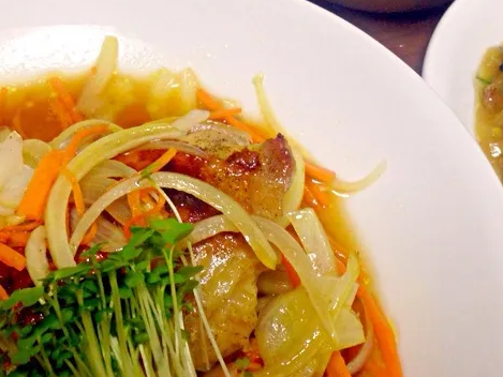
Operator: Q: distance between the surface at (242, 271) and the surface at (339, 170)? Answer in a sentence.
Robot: Going straight from the surface at (242, 271) to the surface at (339, 170) covers 5.4 cm.
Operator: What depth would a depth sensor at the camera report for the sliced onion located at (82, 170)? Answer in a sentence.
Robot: The distance from the camera to the sliced onion located at (82, 170) is 26.5 cm.
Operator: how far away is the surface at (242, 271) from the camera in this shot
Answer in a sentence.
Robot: The depth of the surface at (242, 271) is 25.3 cm.
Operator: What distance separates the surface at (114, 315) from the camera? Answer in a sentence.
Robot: Measured from the camera, the surface at (114, 315) is 23.5 cm away.
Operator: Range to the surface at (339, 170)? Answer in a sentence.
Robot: The z-distance from the camera to the surface at (339, 170) is 29.1 cm.
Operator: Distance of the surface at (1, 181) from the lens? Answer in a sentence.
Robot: The surface at (1, 181) appears at a camera distance of 26.3 cm.
